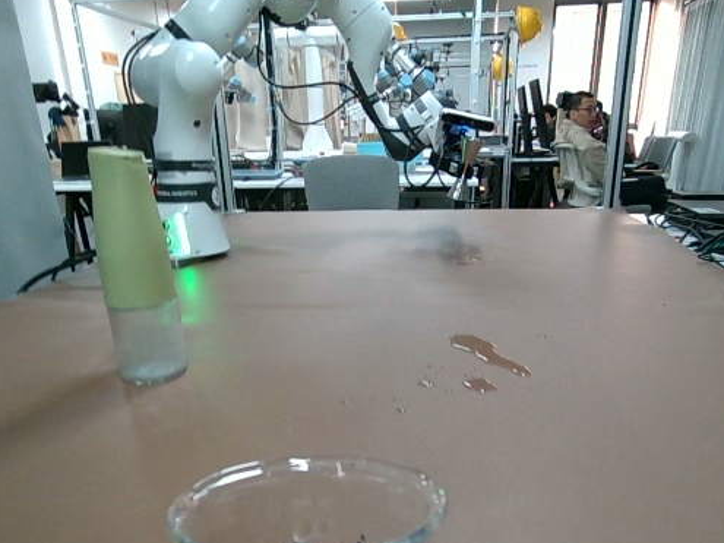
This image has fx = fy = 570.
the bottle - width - 69mm
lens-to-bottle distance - 556mm
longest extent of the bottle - 238mm
